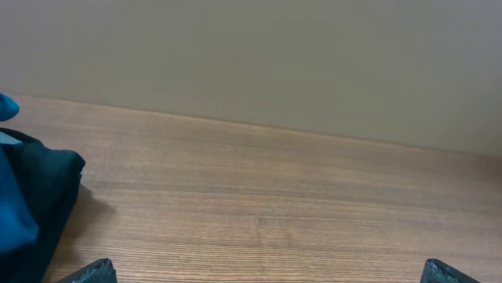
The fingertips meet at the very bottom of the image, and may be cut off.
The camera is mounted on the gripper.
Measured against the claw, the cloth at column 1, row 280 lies left.
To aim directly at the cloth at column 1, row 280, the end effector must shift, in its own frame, down.
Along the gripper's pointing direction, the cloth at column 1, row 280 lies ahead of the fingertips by 8.9 centimeters.
